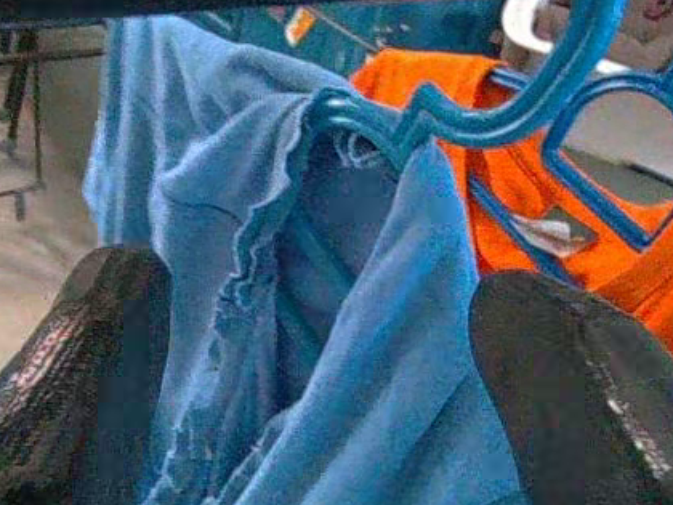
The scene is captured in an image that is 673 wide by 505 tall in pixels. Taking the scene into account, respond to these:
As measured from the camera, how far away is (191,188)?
0.849ft

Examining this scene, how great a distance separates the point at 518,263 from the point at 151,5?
0.27 m

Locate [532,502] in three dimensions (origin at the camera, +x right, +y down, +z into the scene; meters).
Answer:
(0.026, 0.033, 0.089)

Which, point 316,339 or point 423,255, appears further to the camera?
point 316,339

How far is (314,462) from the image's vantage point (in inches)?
7.51

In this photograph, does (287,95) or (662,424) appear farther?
(287,95)

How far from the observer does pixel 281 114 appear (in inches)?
8.53

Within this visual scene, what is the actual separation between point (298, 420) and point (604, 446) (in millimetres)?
134

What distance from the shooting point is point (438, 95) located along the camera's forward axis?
0.16 metres

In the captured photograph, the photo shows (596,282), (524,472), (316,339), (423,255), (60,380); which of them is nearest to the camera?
(60,380)

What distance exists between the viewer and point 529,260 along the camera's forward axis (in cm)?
32.8

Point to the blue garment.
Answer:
(294, 393)

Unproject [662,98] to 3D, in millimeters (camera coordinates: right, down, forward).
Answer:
(133, -63, 278)

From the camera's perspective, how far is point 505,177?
34.3 centimetres

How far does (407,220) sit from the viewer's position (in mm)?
161

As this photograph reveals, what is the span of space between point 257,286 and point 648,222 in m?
0.18

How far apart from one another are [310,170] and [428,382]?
7.4 cm

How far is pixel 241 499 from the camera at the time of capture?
0.22 meters
